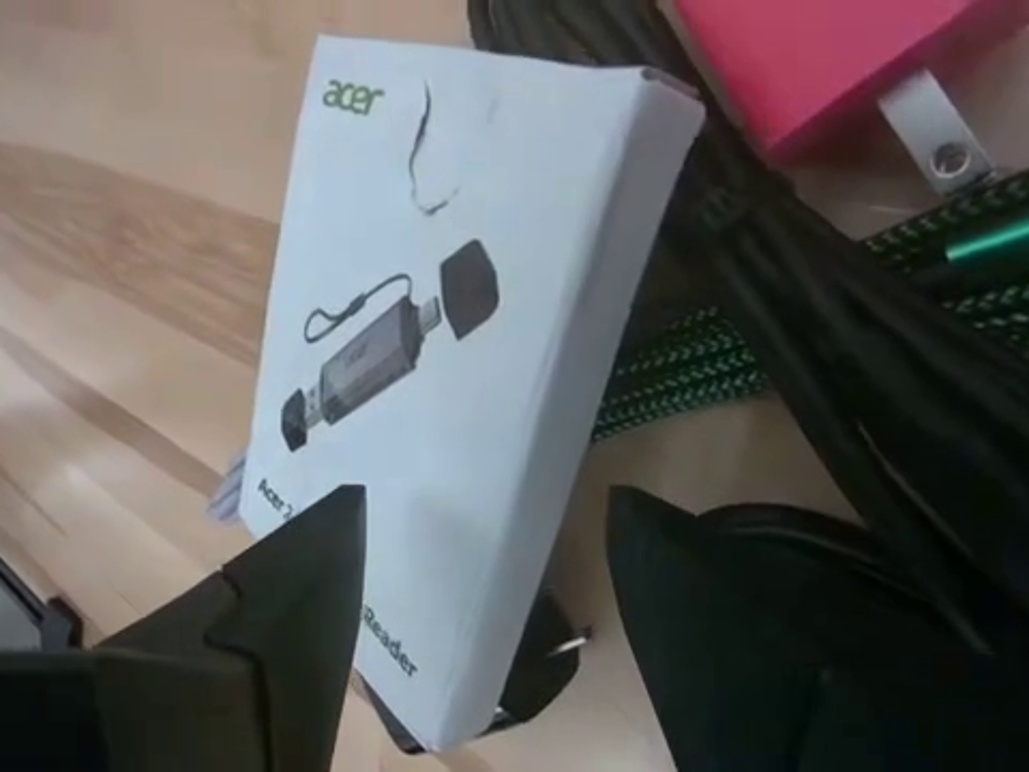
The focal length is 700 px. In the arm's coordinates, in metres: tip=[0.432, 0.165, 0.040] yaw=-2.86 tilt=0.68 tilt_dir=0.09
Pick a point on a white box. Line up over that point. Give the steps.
White box: at (453, 367)
Going straight down, the gripper lands at: (497, 507)
Offset right in the picture ≈ -0.011 m
Offset up in the picture ≈ 0.021 m
Picture right, in the arm's axes = (cos(yaw), sin(yaw)) = (cos(-2.86), sin(-2.86)) = (-0.961, -0.278)
Picture up, in the arm's axes = (-sin(yaw), cos(yaw)) = (0.278, -0.961)
Move = offset right × picture right + offset up × picture up = -0.011 × (-0.961, -0.278) + 0.021 × (0.278, -0.961) = (0.016, -0.017) m
Goal = tip + move = (0.432, 0.165) + (0.016, -0.017) = (0.448, 0.148) m
Length of the move = √(0.016² + (-0.017)²) = 0.023 m
Lined up to begin with (within 0.02 m)? 0.023 ≥ 0.02, so no
